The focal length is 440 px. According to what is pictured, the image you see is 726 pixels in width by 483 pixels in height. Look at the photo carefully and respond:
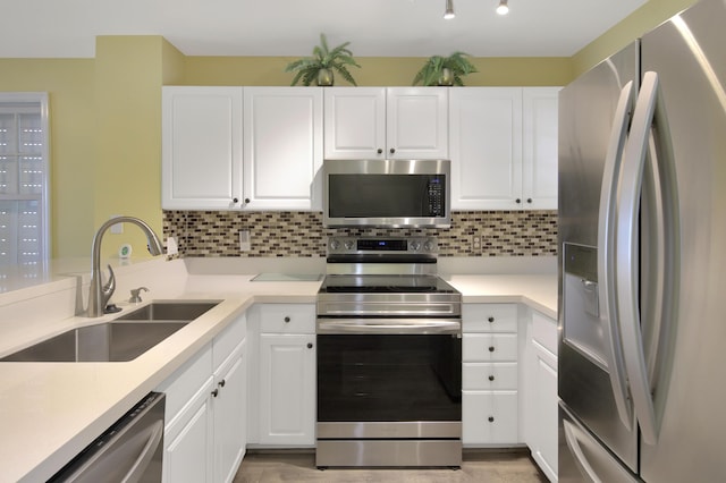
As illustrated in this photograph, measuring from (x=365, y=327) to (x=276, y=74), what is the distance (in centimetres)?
181

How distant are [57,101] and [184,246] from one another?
1514 mm

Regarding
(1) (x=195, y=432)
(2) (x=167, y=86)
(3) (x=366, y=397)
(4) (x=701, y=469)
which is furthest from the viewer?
(2) (x=167, y=86)

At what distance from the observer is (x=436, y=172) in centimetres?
248

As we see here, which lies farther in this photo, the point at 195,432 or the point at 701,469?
the point at 195,432

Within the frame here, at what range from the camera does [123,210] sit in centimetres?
264

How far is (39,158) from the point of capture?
3.32m

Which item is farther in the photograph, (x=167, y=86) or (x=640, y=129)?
(x=167, y=86)

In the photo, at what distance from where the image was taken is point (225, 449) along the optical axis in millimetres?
1779

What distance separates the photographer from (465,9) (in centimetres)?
231

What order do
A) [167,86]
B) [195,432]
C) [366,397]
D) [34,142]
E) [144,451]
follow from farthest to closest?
[34,142], [167,86], [366,397], [195,432], [144,451]

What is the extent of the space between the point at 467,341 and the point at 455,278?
0.60 metres

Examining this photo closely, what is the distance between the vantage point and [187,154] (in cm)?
258

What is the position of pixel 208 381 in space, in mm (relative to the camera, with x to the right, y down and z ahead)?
(-547, 495, 1552)

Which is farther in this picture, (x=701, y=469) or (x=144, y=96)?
(x=144, y=96)

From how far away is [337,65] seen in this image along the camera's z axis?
2.65 meters

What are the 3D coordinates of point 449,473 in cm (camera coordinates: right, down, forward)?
(43, 115, 218)

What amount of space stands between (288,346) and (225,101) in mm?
1459

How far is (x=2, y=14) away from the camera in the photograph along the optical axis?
2459mm

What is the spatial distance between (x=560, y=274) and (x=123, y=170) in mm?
2478

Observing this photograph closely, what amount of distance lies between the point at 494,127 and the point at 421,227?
73 cm

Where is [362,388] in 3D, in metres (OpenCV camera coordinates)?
(0.00, 0.73, 2.18)

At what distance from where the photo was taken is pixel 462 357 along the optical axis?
2221mm
